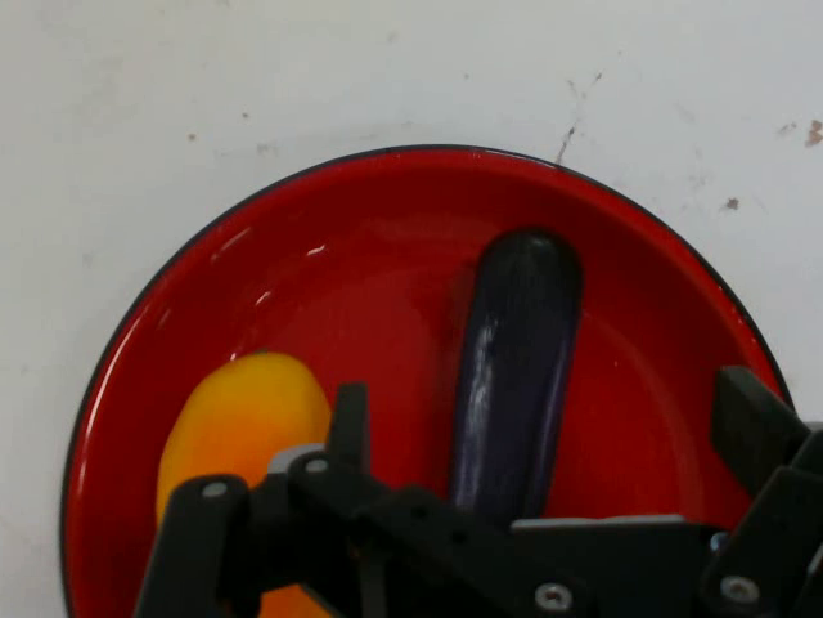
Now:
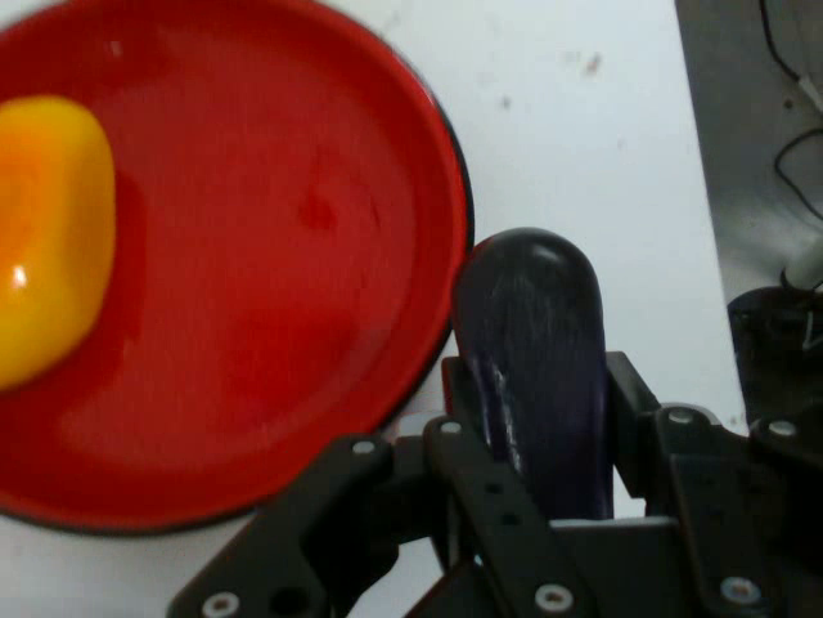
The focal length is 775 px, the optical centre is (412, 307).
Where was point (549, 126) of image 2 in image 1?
[792, 220]
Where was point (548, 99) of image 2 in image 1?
[779, 187]
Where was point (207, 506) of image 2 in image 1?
out of view
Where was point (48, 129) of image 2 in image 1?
[267, 397]
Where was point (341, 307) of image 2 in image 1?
hidden
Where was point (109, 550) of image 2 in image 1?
out of view
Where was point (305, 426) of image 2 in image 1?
out of view
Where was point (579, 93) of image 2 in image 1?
[811, 171]
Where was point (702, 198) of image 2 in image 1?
out of view
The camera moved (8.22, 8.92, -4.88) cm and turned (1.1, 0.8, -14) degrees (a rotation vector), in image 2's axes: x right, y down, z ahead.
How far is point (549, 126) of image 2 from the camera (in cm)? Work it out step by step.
Match in image 1: (792, 220)
Lens distortion: small
Without the rotation = (792, 220) rotated by (-1.1, -0.8, 14) degrees = (786, 328)
Disparity in x = 786 − 549 = 237 px
Pixels from centre = 786 − 412 = 374 px
Depth = (focal length × move right − pixels from centre × move ahead) / disparity = (775 × 8.22 − 374 × (-4.88)) / 237 = (6370.5 − (-1825.12)) / 237 = 8195.62 / 237 = 34.6 cm
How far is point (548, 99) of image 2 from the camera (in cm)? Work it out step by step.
Match in image 1: (779, 187)
Lens distortion: small
Without the rotation = (779, 187) rotated by (-1.1, -0.8, 14) degrees = (781, 293)
Disparity in x = 781 − 548 = 233 px
Pixels from centre = 781 − 412 = 369 px
Depth = (focal length × move right − pixels from centre × move ahead) / disparity = (775 × 8.22 − 369 × (-4.88)) / 233 = (6370.5 − (-1800.72)) / 233 = 8171.22 / 233 = 35.1 cm
